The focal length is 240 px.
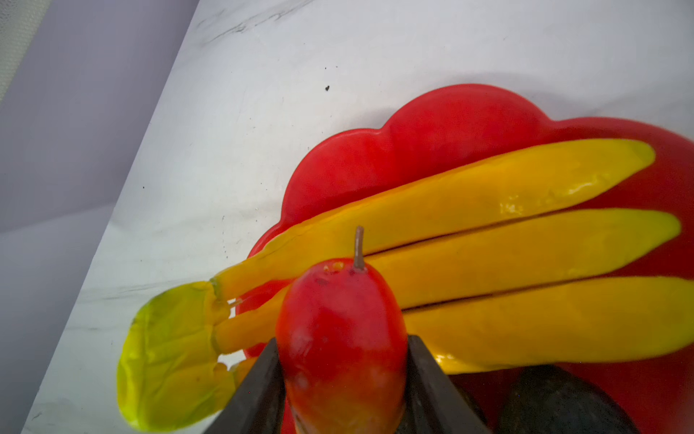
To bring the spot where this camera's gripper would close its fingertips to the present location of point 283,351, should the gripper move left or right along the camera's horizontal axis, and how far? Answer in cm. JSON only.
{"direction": "left", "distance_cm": 1.8}

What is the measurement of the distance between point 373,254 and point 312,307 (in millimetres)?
65

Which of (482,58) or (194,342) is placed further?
(482,58)

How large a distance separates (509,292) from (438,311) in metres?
0.034

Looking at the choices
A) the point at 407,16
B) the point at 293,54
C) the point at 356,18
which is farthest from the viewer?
the point at 293,54

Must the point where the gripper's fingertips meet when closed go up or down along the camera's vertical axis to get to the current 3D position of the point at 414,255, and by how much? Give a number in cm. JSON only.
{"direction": "up", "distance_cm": 2.8}

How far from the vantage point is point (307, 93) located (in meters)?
0.252

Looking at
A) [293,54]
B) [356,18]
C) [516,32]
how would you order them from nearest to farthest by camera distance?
[516,32]
[356,18]
[293,54]

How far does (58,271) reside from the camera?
0.339 meters

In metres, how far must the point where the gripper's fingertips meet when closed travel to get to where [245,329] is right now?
0.052

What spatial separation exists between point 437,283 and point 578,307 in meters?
0.055

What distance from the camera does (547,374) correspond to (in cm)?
11.3

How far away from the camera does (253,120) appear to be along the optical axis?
27.3 cm

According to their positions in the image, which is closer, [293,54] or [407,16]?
[407,16]

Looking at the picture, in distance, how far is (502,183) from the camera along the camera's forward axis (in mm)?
118

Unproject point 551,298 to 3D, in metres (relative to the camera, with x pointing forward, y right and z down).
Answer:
(0.106, 0.091, 0.037)

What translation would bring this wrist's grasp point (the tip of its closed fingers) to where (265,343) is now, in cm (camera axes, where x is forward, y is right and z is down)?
(2.9, -3.8, 1.3)

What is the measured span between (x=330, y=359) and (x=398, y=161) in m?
0.121

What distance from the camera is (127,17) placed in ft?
1.130

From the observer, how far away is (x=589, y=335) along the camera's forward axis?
9.8 centimetres

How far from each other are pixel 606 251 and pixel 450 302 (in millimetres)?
66

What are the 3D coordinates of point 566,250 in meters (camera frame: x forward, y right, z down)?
(0.106, 0.097, 0.017)

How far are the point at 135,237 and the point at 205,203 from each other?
0.118 meters

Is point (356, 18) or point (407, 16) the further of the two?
point (356, 18)

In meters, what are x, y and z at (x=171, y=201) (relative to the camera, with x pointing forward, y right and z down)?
(0.294, -0.206, -0.008)

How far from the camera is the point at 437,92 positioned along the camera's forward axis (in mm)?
145

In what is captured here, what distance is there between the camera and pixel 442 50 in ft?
0.678
